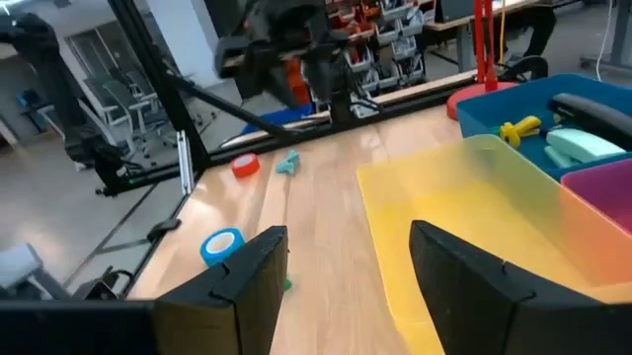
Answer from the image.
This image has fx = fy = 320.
I'm trying to figure out how much farther back pixel (62, 222) is than pixel (371, 92). Any idea?
A. 39.5 centimetres
B. 71.1 centimetres
B
I'm trying to figure out how much farther back pixel (237, 198) is than pixel (258, 334). Any idea?
A. 253.7 centimetres
B. 151.2 centimetres
C. 53.8 centimetres
D. 90.2 centimetres
C
I'm trying to figure out how much farther back pixel (108, 228) is than pixel (360, 115). Any idea?
A. 89.7 centimetres
B. 62.9 centimetres
C. 182.3 centimetres
D. 127.9 centimetres
C
Checking: how far is pixel (500, 192) from my camera right now?
A. 10.5 centimetres
B. 5.3 centimetres
C. 40.5 centimetres
D. 20.6 centimetres
C
How far does pixel (108, 228) sit from pixel (258, 334)?
A. 99.7 centimetres
B. 57.2 centimetres
C. 173.9 centimetres
D. 303.3 centimetres
D
